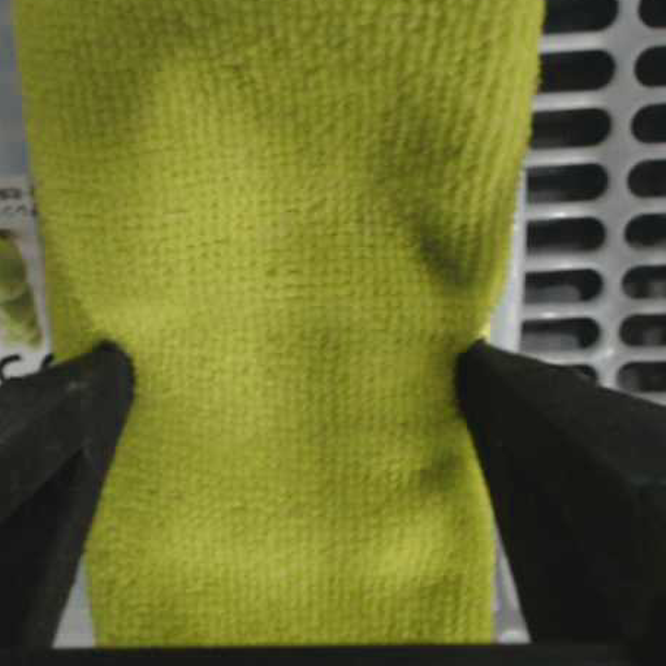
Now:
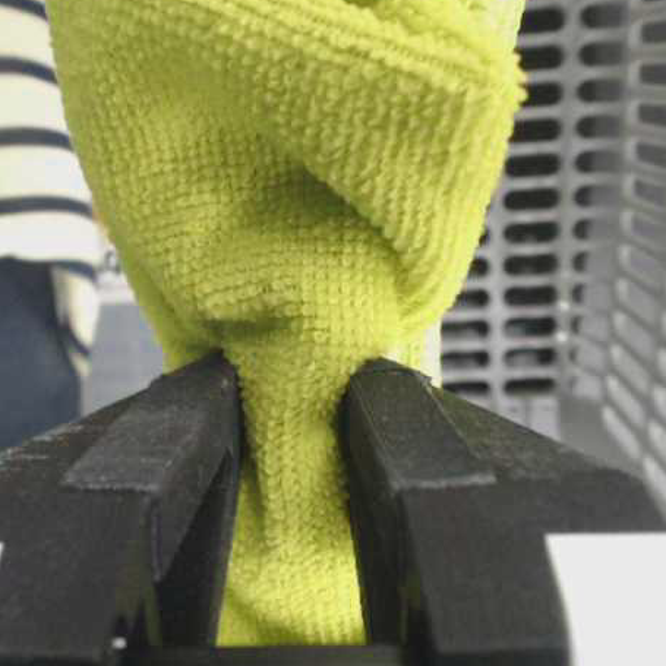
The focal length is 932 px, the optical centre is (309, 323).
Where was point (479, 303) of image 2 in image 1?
[594, 334]
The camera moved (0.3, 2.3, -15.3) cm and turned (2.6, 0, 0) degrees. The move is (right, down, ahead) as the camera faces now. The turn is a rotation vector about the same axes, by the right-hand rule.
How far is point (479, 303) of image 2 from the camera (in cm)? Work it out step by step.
Match in image 1: (594, 334)
Lens distortion: small
Corrected for the turn = (594, 334) rotated by (-2.6, 0, 0) degrees = (594, 376)
Shift in x = 594 − 479 = 115 px
Pixels from centre = 594 − 309 = 285 px
Depth = (focal length × move right − pixels from centre × move ahead) ÷ shift = (932 × 0.3 − 285 × (-15.3)) ÷ 115 = (279.6 − (-4360.5)) ÷ 115 = 4640.1 ÷ 115 = 40.3 cm
